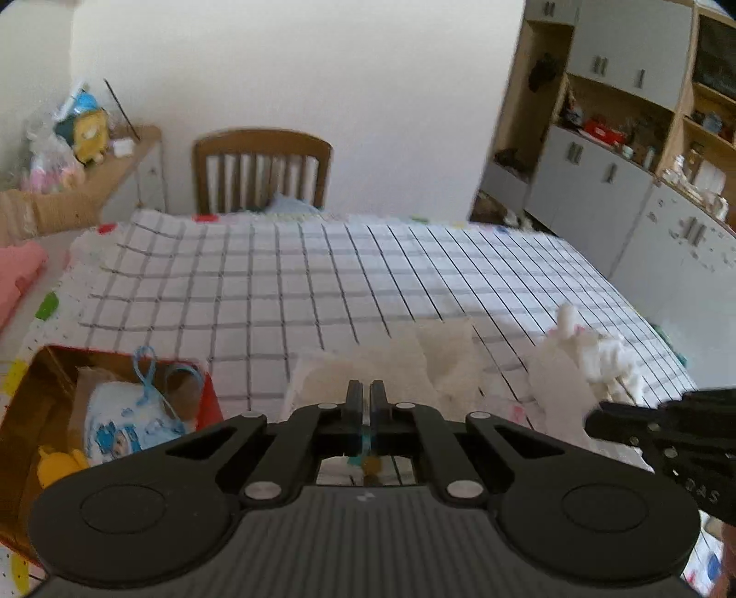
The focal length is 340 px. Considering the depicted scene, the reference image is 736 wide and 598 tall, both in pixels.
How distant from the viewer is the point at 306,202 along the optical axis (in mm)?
1122

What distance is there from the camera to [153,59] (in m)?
0.730

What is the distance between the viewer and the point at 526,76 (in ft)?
8.036

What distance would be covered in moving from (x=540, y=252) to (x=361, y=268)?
414mm

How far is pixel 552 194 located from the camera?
2325 millimetres

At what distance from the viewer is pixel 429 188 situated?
4.566 ft

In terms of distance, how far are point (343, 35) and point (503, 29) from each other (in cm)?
66.6

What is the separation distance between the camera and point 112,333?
315 millimetres

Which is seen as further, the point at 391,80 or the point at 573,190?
the point at 573,190

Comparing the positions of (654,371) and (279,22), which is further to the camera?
(279,22)

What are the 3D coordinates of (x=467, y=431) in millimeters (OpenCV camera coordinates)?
(30, 36, 92)

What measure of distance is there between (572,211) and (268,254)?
2469 millimetres

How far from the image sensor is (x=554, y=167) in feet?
7.391

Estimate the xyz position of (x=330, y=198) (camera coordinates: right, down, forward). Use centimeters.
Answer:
(-13.2, -42.3, 129.3)

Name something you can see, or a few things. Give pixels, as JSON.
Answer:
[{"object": "red box", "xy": [41, 395]}, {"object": "cream mesh bag", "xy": [414, 363]}]

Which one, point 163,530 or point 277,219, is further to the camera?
point 277,219

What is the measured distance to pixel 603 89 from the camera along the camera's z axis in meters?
1.691

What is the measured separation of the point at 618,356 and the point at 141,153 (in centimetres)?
109.5
